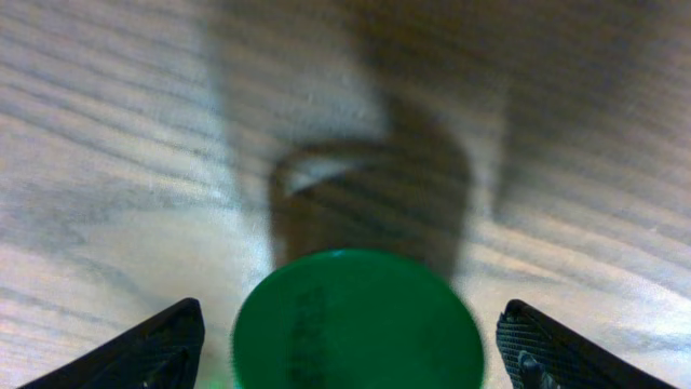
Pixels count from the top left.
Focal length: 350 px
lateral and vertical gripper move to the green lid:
right: 0.002 m / down: 0.003 m
